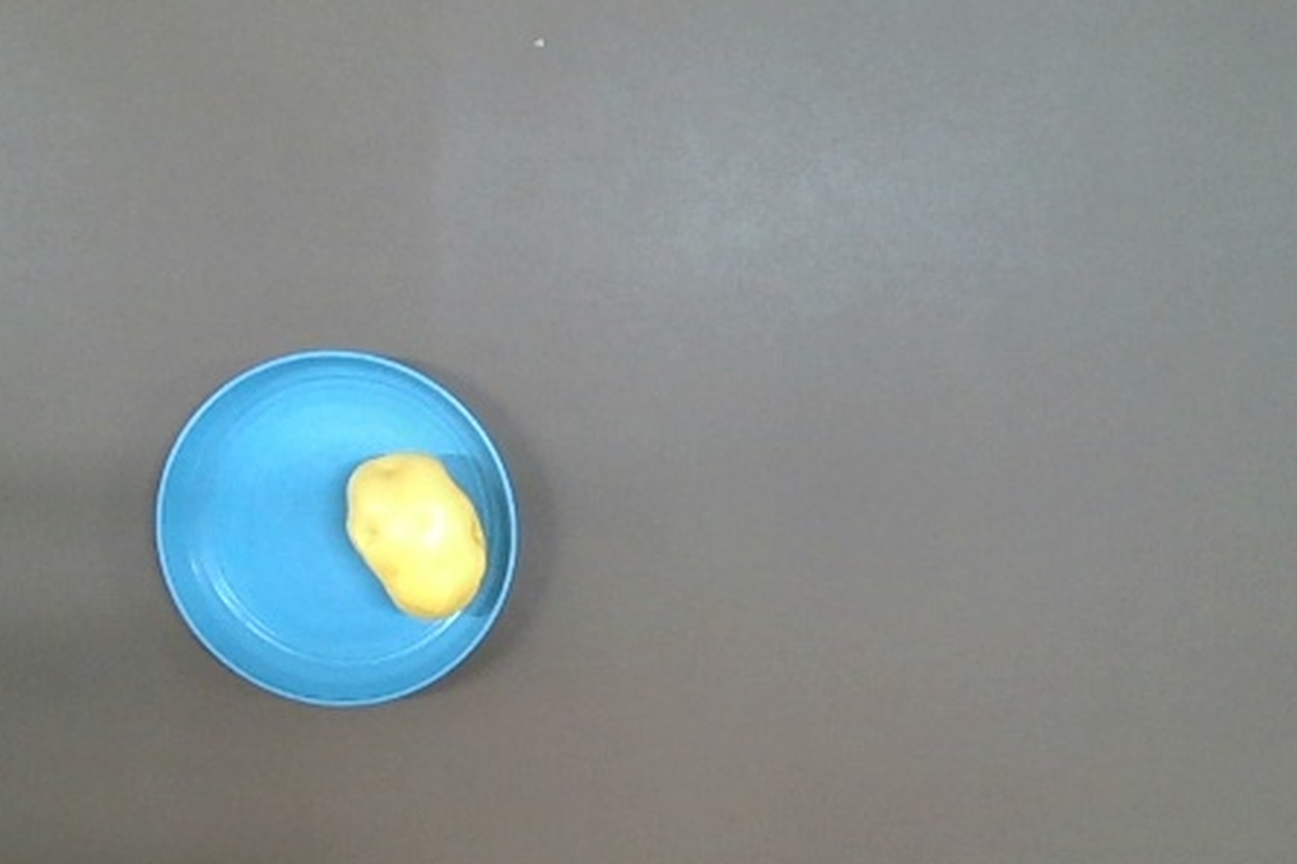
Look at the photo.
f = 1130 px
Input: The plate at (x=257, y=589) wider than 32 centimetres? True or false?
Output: false
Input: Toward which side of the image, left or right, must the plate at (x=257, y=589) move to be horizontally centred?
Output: right
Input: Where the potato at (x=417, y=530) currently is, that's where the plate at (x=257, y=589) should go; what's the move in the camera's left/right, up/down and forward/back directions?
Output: 10 centimetres to the right, 3 centimetres up, 5 centimetres back
